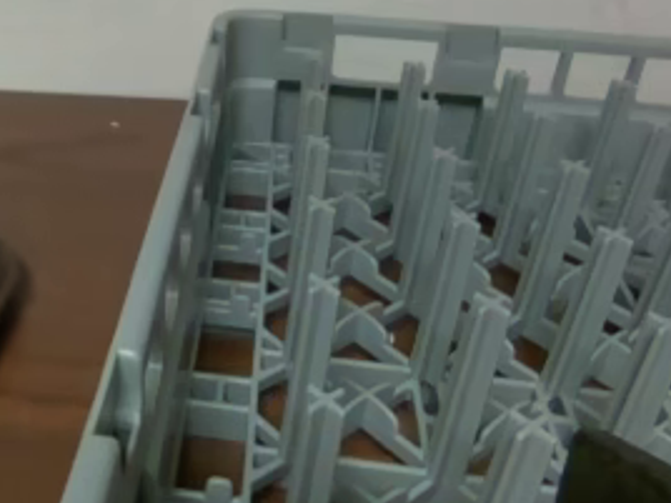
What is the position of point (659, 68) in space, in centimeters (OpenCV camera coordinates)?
(19.8, -11.6, 56.4)

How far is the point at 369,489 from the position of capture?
30.3cm

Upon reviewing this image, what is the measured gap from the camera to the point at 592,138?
490mm

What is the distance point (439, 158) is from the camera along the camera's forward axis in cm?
40.4

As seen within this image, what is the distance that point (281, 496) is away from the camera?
0.973 ft

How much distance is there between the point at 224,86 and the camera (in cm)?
46.0

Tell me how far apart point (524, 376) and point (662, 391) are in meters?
0.089

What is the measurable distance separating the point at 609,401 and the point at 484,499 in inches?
5.02

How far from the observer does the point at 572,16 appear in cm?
59.9

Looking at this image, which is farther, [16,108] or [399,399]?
[16,108]

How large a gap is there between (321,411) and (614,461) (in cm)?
13.8

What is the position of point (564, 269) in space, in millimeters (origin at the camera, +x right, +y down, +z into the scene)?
(108, 8, 435)

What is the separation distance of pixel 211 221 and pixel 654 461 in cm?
33.2

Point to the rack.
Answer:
(554, 311)

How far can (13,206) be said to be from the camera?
446mm

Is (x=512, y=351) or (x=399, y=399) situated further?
(x=512, y=351)

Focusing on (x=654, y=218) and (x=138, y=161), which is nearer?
(x=654, y=218)

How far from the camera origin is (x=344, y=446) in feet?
1.060
